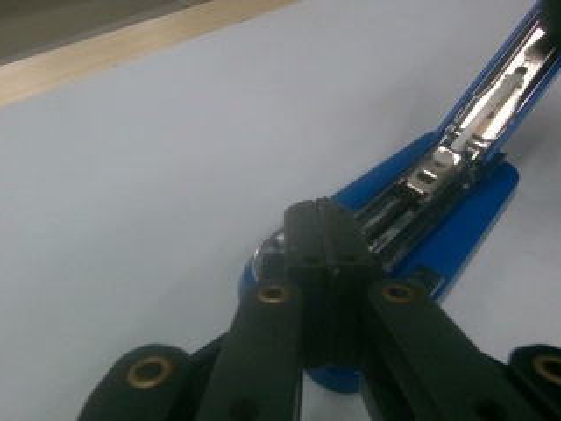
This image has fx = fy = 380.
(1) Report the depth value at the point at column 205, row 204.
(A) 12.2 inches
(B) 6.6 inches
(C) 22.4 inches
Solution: (B) 6.6 inches
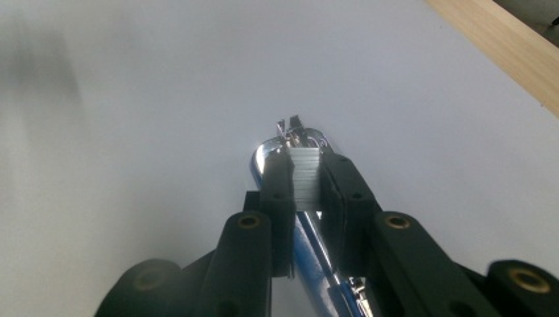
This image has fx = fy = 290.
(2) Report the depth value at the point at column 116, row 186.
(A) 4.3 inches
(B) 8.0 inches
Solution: (B) 8.0 inches
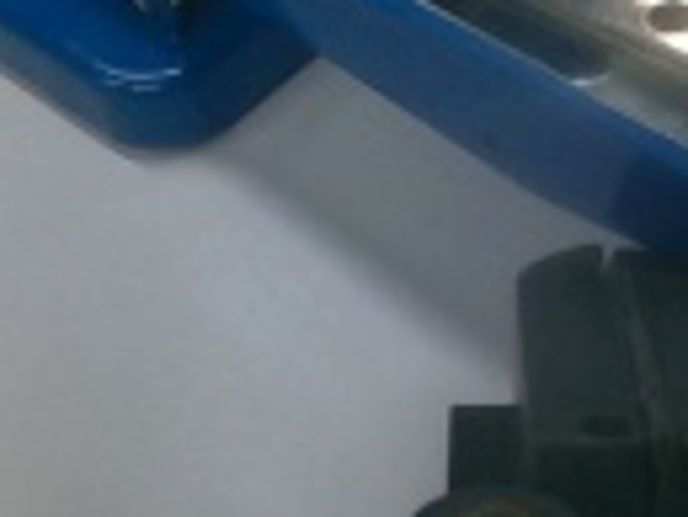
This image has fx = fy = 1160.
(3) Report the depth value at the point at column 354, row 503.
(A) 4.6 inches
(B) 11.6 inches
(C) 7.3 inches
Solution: (A) 4.6 inches
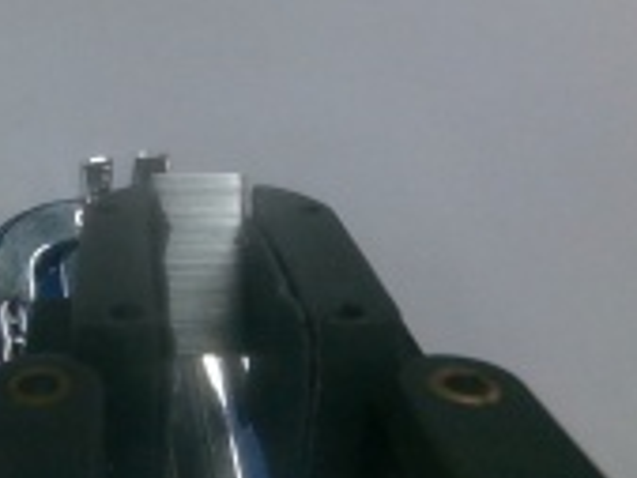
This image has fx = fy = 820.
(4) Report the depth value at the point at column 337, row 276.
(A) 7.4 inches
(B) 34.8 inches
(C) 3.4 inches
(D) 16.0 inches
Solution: (C) 3.4 inches
